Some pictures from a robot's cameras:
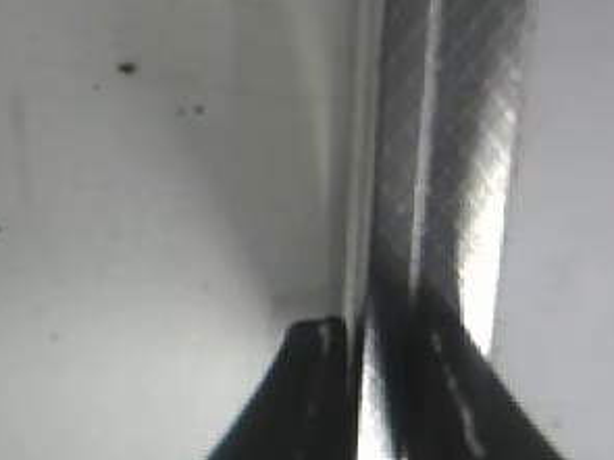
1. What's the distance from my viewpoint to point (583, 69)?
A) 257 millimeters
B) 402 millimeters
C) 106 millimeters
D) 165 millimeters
C) 106 millimeters
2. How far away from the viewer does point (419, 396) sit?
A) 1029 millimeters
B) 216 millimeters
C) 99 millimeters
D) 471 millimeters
C) 99 millimeters
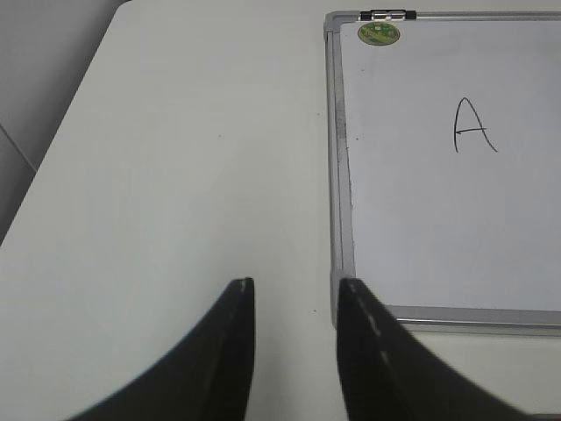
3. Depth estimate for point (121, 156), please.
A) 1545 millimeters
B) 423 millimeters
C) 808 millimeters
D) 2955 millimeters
B) 423 millimeters
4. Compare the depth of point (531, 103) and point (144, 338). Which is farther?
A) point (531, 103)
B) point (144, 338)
A) point (531, 103)
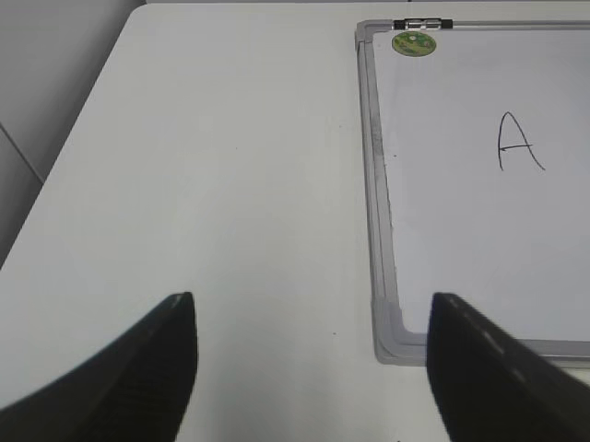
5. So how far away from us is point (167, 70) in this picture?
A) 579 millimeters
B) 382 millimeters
A) 579 millimeters
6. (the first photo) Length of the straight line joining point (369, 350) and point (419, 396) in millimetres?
16 millimeters
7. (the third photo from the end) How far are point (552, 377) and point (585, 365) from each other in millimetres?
4 millimeters
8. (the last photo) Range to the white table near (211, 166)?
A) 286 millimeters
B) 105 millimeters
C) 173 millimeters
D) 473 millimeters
D) 473 millimeters
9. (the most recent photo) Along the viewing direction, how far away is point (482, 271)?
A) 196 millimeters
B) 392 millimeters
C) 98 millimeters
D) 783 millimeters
B) 392 millimeters
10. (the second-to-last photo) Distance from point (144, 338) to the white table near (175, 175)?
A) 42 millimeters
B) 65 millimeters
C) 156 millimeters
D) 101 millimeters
C) 156 millimeters
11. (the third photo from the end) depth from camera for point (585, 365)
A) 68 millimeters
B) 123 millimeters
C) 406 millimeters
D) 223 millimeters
B) 123 millimeters
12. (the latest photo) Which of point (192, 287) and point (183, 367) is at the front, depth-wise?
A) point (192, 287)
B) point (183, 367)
B) point (183, 367)
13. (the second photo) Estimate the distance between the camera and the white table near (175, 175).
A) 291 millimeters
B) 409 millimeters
B) 409 millimeters
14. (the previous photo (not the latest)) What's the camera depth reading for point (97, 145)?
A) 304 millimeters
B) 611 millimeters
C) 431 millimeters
C) 431 millimeters
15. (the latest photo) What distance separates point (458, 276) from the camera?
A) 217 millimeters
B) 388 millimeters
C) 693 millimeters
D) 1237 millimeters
B) 388 millimeters
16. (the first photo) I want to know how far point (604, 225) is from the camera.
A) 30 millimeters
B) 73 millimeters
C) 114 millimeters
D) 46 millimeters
C) 114 millimeters
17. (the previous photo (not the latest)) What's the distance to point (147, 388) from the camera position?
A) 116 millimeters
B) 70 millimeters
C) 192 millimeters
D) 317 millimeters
B) 70 millimeters
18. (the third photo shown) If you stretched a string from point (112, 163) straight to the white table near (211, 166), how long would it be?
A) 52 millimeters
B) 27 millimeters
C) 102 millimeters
C) 102 millimeters
